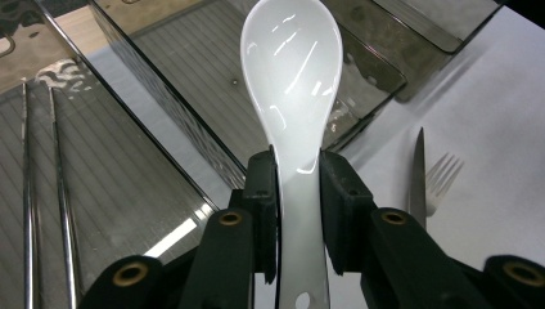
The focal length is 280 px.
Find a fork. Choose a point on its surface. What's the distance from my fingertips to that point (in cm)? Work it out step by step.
Where the fingertips would meet: at (296, 173), depth ≈ 11.4 cm
Fork: at (444, 171), depth ≈ 27.7 cm
Ahead = object depth − fingertip depth = 27.7 − 11.4 = 16.3 cm
Right of the fingertips ≈ 16.2 cm
Down from the fingertips ≈ 1.0 cm
Distance = √(ahead² + right² + down²) = √(16.3² + 16.2² + 1.0²) = 23.0 cm
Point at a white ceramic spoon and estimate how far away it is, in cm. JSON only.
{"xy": [289, 41], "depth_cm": 9.2}
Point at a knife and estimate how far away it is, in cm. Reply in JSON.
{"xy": [417, 191], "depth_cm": 26.3}
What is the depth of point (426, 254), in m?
0.057
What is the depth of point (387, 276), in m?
0.058
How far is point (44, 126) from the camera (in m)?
0.253
